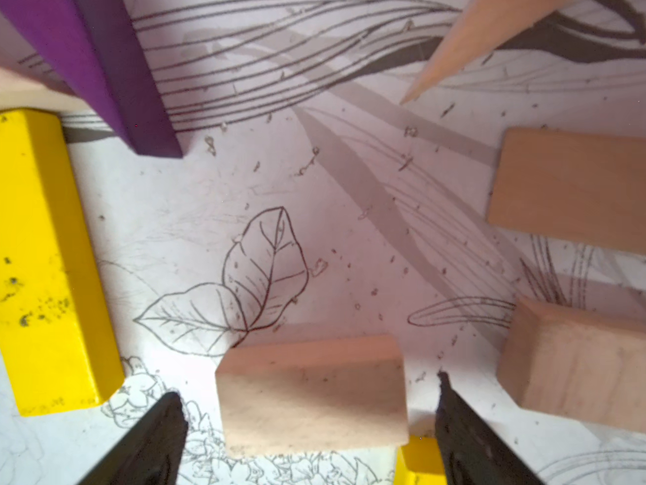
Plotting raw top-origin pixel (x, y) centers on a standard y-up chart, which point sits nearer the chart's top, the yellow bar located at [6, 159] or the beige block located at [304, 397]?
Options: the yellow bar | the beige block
the beige block
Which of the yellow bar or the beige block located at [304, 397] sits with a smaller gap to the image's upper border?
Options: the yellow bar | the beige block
the yellow bar
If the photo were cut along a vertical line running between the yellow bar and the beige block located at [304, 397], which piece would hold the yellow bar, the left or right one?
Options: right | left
left
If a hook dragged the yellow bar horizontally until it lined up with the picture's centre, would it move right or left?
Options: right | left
right
